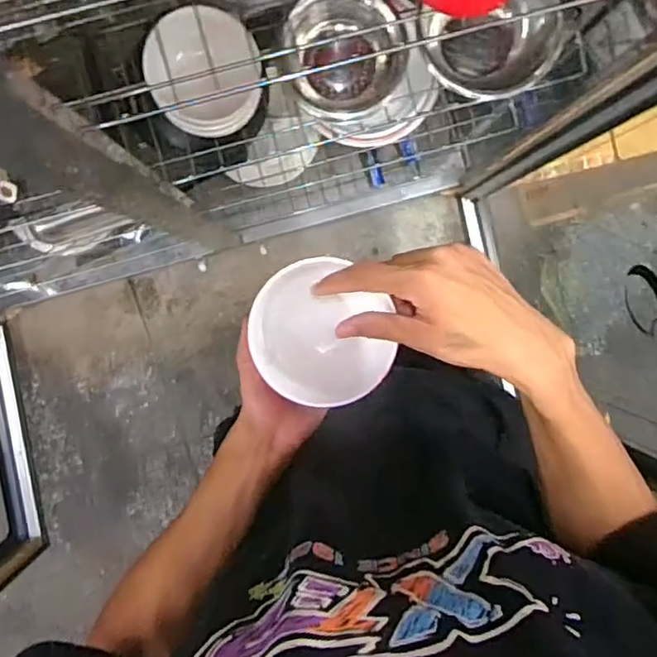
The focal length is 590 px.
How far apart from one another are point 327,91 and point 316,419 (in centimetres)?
41.5

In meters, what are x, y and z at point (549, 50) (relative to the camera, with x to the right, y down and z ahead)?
(0.253, -0.318, 0.675)

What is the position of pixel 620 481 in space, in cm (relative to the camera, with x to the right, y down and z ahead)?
(21.3, 11.2, 43.2)

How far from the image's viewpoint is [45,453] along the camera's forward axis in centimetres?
147.0

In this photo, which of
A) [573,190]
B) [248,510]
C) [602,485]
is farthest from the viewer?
[573,190]

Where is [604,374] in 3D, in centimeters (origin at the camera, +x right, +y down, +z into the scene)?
(73.3, 12.2, 157.1)

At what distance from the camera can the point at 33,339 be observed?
141.2 centimetres

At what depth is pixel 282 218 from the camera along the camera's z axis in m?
1.33

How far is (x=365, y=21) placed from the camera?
0.68 metres

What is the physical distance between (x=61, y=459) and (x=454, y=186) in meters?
1.17

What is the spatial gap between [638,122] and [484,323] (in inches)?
51.75

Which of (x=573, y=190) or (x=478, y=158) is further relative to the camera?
(x=573, y=190)

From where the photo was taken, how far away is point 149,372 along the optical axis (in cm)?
150.4

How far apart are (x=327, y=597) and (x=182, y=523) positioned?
0.22 meters

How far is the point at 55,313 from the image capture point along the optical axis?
4.638 ft

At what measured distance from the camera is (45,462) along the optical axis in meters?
1.47

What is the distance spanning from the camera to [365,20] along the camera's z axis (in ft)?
2.21

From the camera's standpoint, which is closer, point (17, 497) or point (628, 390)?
point (17, 497)

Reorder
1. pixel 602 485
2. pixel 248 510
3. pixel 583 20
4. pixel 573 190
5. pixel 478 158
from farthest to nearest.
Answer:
pixel 573 190 → pixel 478 158 → pixel 583 20 → pixel 248 510 → pixel 602 485

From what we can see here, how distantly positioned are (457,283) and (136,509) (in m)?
1.36

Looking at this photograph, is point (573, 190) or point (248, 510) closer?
point (248, 510)

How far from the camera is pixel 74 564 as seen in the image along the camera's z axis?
1.49 m

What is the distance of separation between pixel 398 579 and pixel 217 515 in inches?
8.37
